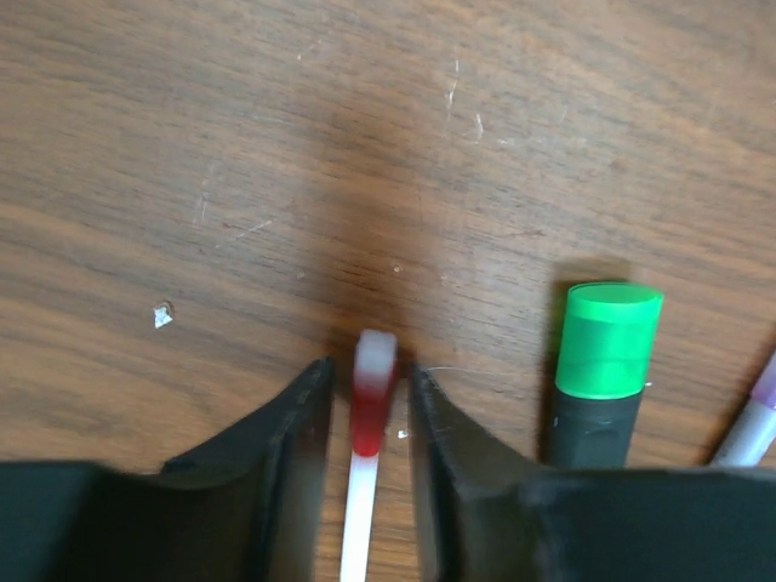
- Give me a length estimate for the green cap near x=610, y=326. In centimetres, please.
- 3.5 centimetres
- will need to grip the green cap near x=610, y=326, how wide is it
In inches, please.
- 1.0 inches
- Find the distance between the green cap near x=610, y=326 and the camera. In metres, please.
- 0.132 metres
